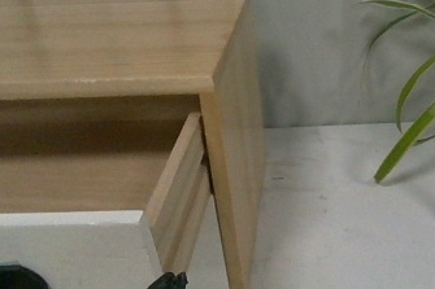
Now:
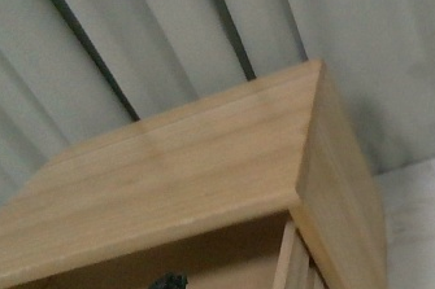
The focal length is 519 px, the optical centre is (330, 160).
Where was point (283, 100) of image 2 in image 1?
[205, 12]
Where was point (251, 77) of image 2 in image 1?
out of view
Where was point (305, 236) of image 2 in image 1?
[207, 128]
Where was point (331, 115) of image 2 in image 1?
[247, 43]
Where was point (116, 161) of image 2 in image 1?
[1, 22]
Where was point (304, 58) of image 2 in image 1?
out of view
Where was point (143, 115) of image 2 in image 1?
out of view
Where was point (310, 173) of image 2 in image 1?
[224, 74]
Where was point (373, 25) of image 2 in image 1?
out of view
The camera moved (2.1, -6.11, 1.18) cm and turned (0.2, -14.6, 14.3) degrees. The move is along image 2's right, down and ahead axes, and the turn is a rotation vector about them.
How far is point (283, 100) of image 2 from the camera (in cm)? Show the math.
Match in image 1: (205, 12)
Lens distortion: small
Without the rotation = (205, 12) rotated by (-0.2, 14.6, -14.3) degrees = (307, 37)
Disparity in y = 37 − 100 = -63 px
Pixels from centre = 37 − 160 = -123 px
Depth = (focal length × move down − pixels from centre × move ahead) ÷ disparity = (519 × (-6.11) − (-123) × 1.18) ÷ (-63) = (-3171.09 − (-145.14)) ÷ (-63) = -3025.95 ÷ (-63) = 48.0 cm
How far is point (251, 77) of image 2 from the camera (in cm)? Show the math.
Match in image 1: out of view, so can't triangulate
Depth by eye ≈ 63.1 cm
